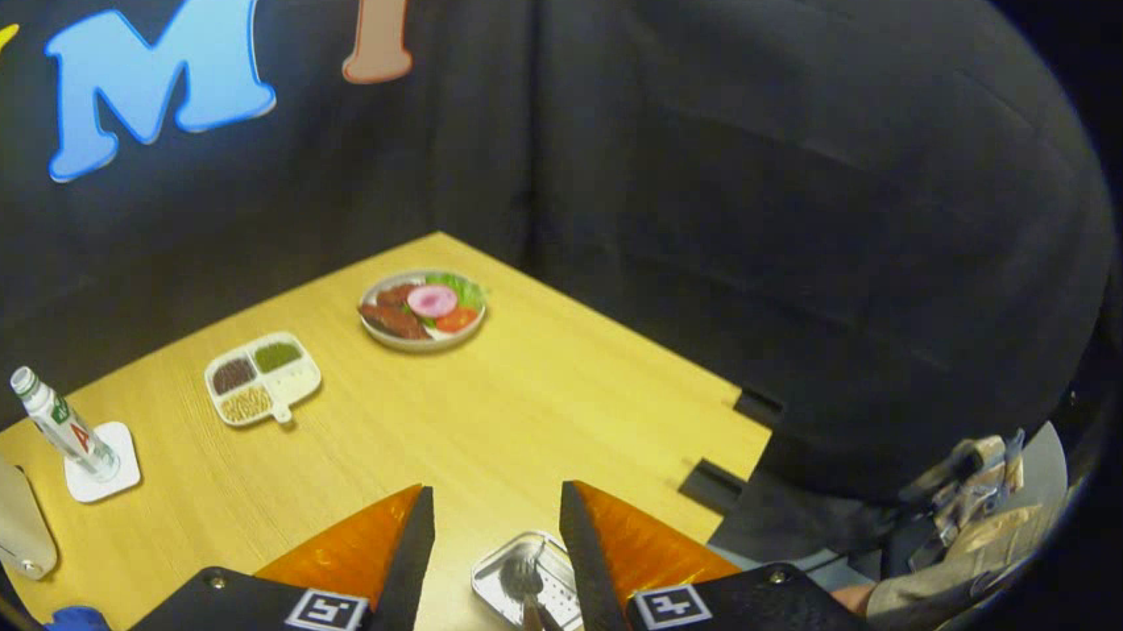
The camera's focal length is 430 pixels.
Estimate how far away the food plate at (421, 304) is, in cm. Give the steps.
True size ≈ 20.8 cm
Opposite edges: (360, 315), (487, 306)
Size in the image = √((487 − 360)² + (315 − 306)²) = 127 px
Depth = focal length × true size ÷ size in the image = 430 × 20.8 ÷ 127 = 70.4 cm
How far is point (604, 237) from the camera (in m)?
0.920
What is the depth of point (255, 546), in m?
0.335
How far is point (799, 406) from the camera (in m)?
0.861
